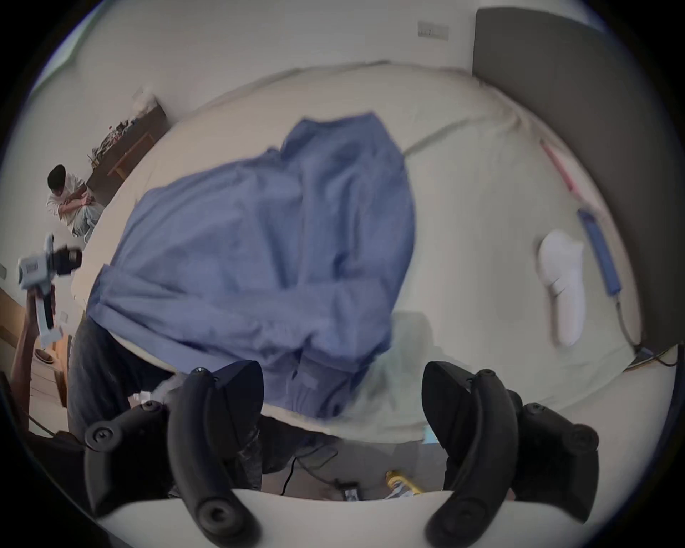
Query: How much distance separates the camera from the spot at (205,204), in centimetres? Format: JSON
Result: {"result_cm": 26.4}
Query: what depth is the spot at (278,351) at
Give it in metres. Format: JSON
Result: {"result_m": 0.179}
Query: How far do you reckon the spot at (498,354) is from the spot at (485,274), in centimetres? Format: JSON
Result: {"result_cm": 8.3}
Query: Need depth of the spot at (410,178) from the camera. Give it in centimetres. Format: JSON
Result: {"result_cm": 24.6}
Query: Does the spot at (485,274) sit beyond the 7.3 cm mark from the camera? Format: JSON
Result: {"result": true}
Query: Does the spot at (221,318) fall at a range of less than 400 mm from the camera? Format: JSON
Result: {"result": true}
